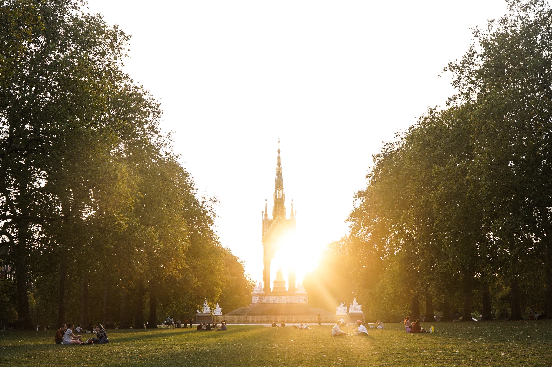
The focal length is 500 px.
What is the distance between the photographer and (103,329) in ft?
67.4

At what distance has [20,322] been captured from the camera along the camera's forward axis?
30.6 metres

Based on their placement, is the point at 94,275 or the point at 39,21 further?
the point at 94,275

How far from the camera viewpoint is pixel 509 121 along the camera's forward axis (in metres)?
18.3

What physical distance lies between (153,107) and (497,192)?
2231 centimetres

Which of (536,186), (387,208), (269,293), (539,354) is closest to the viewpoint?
(539,354)

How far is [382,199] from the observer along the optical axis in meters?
40.1

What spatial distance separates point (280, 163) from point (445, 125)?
4343cm

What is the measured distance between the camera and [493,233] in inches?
798

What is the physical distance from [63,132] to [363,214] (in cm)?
3359

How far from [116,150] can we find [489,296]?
120 feet

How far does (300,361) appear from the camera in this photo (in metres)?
13.3

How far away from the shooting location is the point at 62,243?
64.4 ft

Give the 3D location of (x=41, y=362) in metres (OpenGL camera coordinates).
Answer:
(-6.17, -4.69, -13.01)

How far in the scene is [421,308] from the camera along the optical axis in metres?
63.8

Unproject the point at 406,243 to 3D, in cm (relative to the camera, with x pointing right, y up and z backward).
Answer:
(966, -443, -3672)

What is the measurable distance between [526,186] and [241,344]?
12193 mm

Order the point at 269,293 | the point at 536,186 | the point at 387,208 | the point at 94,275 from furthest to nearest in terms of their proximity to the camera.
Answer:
1. the point at 269,293
2. the point at 387,208
3. the point at 94,275
4. the point at 536,186

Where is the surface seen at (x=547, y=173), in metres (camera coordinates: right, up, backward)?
(9.76, 0.38, -17.81)

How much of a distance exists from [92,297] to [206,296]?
1367 cm

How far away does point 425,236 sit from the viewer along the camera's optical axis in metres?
30.1

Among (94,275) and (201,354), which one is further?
(94,275)
